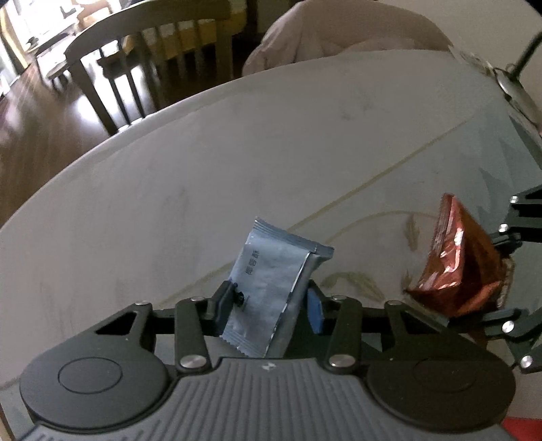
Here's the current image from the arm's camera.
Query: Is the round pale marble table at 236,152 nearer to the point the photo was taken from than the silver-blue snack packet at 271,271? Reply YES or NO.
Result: NO
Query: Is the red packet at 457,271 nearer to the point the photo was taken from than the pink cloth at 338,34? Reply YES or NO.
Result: YES
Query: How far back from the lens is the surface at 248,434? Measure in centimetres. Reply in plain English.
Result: The depth of the surface at 248,434 is 3.7 cm.
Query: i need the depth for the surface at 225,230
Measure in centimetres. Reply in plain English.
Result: In camera coordinates, the surface at 225,230 has a depth of 19.2 cm.
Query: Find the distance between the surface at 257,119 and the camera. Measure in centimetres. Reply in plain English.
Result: The surface at 257,119 has a depth from the camera of 23.9 cm.
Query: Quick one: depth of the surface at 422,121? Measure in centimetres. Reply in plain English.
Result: The surface at 422,121 is at a depth of 25.4 cm.
